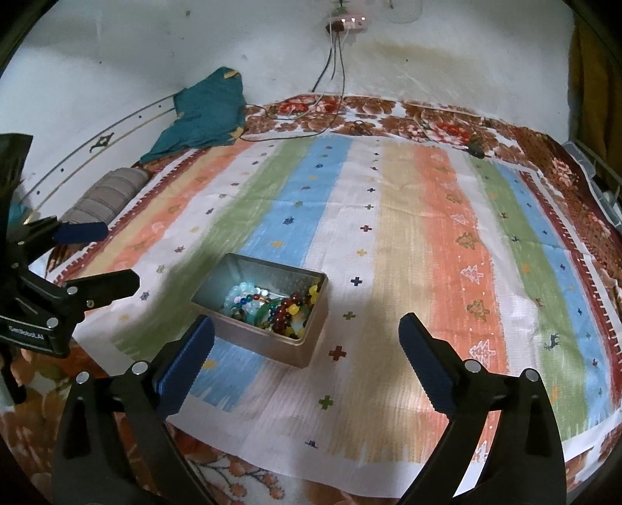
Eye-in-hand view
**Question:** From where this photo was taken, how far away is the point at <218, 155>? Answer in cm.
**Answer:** 72.6

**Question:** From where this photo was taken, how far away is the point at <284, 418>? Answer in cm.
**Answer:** 20.1

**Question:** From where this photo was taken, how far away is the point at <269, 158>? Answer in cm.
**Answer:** 65.1

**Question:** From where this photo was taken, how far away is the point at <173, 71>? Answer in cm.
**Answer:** 90.3

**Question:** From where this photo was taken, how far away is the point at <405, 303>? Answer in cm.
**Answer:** 29.5

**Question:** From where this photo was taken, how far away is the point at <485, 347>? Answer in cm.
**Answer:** 23.1

